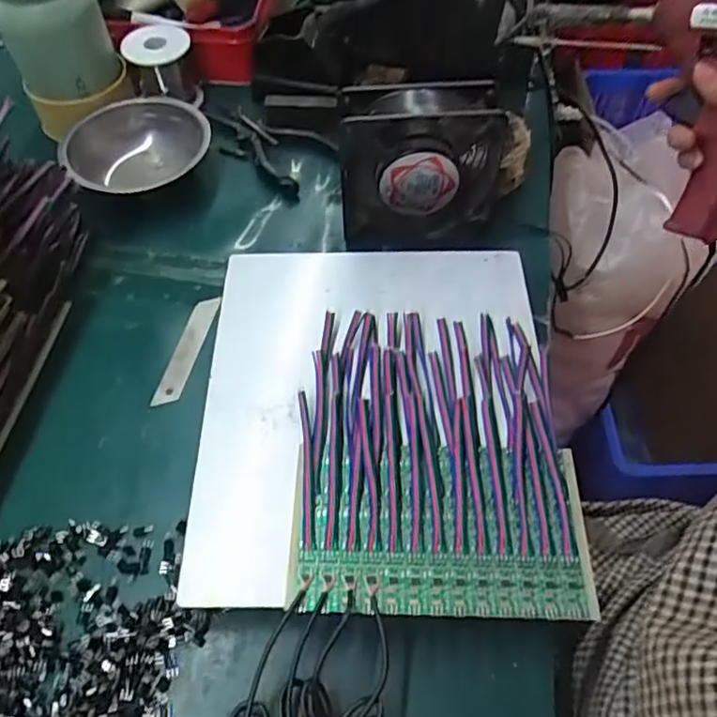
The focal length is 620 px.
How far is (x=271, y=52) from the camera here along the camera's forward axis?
61.1 centimetres

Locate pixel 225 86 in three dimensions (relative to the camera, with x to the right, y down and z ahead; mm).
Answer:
(-137, -280, 643)

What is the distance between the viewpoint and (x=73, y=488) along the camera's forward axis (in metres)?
0.406

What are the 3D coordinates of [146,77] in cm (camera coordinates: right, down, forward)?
(-20.0, -26.6, 59.0)

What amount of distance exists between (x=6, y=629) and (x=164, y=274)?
0.276 meters

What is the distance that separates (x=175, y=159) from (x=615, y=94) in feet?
3.464

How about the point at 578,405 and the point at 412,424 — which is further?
the point at 578,405

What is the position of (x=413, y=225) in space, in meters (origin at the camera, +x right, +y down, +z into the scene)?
(0.047, -0.115, 0.538)

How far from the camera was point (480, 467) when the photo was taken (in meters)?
0.375

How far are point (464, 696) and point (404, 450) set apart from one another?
14.1 centimetres

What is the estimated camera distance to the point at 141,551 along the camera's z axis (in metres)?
0.383

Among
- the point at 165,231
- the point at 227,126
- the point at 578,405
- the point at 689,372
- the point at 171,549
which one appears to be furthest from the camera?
the point at 689,372

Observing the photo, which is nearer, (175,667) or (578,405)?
(175,667)

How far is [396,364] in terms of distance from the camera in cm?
40.6

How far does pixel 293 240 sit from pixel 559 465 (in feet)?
0.957

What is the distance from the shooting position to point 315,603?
1.087 ft

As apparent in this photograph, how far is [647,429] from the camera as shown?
3.569ft

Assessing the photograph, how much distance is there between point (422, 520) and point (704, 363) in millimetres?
918

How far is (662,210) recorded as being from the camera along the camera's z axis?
0.736 metres

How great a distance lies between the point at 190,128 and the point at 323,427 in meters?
0.338

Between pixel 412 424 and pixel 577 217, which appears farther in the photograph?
pixel 577 217

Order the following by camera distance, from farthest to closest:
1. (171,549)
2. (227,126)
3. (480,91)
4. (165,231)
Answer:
1. (227,126)
2. (165,231)
3. (480,91)
4. (171,549)

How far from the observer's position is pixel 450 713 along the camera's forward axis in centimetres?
34.7
